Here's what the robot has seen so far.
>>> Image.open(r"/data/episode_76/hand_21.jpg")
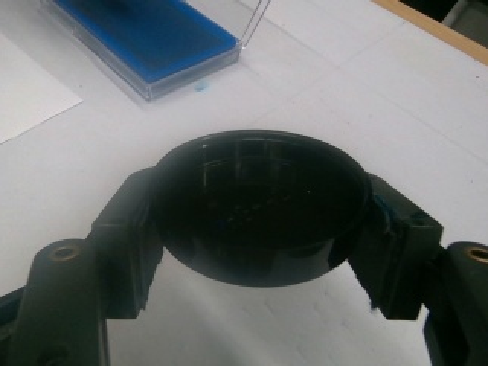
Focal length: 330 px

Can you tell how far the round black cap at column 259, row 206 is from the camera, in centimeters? 10.5
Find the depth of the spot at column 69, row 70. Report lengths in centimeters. 21.2
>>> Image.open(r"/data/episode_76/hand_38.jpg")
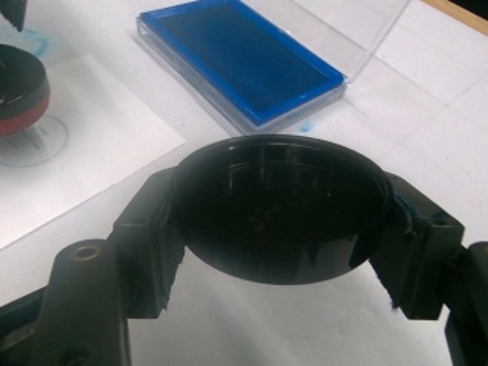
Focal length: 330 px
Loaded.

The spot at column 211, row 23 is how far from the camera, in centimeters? 24.8
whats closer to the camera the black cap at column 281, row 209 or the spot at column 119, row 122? black cap at column 281, row 209
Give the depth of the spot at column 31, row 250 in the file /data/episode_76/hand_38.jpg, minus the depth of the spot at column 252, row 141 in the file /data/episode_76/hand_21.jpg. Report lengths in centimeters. 2.5
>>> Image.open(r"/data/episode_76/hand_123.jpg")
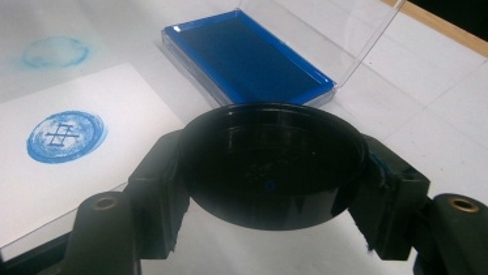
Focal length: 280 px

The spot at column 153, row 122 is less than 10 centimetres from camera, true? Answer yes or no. no
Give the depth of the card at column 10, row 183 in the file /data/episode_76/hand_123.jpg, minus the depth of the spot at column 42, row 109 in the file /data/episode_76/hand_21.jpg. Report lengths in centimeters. -3.0
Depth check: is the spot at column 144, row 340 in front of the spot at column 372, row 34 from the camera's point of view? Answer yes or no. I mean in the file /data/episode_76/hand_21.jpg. yes
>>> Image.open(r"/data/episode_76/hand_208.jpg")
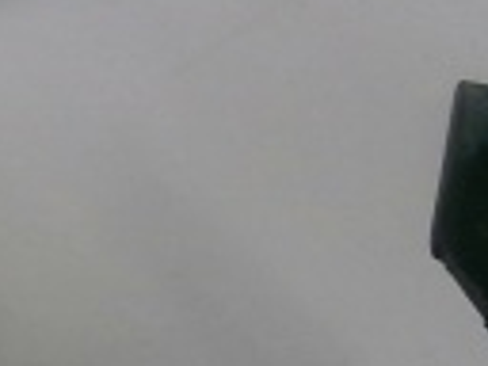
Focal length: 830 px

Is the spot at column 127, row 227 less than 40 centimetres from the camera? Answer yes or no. yes
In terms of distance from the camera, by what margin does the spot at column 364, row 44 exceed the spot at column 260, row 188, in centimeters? 5.2
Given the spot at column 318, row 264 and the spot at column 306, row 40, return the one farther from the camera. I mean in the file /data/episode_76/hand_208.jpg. spot at column 306, row 40
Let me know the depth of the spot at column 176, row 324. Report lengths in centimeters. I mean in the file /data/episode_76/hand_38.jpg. 13.5
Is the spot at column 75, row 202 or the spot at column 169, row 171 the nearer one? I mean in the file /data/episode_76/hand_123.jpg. spot at column 169, row 171
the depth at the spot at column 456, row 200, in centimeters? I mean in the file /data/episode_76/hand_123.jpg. 6.8
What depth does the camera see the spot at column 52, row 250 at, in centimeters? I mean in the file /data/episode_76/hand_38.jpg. 14.5
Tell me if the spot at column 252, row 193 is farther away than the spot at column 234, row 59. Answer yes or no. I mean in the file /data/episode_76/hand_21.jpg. no
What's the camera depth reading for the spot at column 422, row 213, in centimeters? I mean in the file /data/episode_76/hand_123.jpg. 7.3
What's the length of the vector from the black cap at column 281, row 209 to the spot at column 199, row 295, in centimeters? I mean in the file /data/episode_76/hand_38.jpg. 6.5
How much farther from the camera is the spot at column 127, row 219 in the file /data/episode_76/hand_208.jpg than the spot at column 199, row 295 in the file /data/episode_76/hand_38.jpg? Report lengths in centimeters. 4.3
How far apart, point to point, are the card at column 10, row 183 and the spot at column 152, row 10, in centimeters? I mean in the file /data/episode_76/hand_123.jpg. 21.5
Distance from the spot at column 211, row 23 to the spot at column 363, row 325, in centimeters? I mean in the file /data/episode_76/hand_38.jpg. 22.3
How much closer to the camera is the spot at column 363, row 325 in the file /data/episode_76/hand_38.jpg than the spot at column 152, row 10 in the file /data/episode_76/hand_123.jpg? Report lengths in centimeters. 15.1
